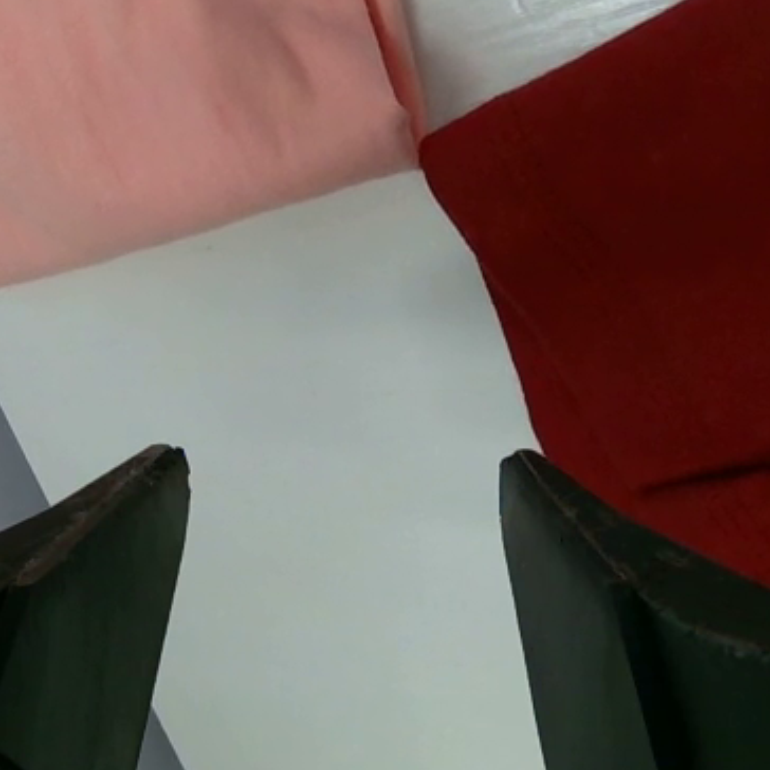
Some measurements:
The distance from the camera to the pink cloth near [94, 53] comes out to 7.5 inches.
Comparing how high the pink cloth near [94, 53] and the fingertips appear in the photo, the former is higher.
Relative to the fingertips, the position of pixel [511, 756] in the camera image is lower.
